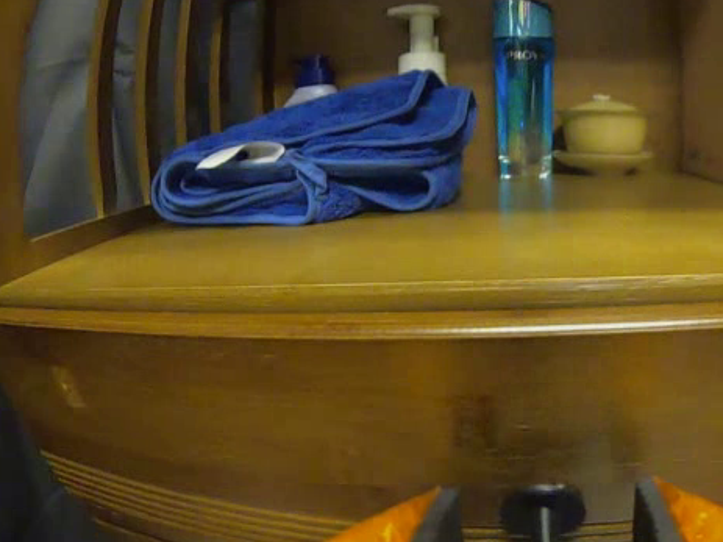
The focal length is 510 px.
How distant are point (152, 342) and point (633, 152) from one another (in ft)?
1.246

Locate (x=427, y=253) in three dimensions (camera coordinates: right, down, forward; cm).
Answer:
(2.3, -0.7, 18.2)

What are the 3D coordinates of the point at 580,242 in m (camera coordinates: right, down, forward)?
(0.078, -0.012, 0.172)

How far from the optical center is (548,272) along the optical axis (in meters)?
0.142

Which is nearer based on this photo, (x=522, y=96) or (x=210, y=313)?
(x=210, y=313)

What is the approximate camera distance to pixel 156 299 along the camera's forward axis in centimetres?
18.0

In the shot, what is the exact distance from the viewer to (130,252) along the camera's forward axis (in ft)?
0.854

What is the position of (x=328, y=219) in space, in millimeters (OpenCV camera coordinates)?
(-18, -30, 262)

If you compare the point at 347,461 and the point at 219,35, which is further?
the point at 219,35

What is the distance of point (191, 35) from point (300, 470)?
1.294 feet

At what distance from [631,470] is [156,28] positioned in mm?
426

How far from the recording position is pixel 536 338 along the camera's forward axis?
0.400ft

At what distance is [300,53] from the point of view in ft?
1.632

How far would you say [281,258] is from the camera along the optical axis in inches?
7.83

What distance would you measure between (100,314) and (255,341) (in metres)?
0.088

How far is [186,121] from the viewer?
39.4cm

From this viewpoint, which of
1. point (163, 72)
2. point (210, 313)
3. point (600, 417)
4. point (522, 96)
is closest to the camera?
point (600, 417)

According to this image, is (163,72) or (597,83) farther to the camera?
(597,83)

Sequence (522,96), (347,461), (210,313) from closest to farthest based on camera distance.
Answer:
(347,461), (210,313), (522,96)

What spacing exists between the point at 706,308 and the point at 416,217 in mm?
155

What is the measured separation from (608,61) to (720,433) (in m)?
0.436

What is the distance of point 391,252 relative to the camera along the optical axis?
0.622ft

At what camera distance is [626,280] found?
0.128m
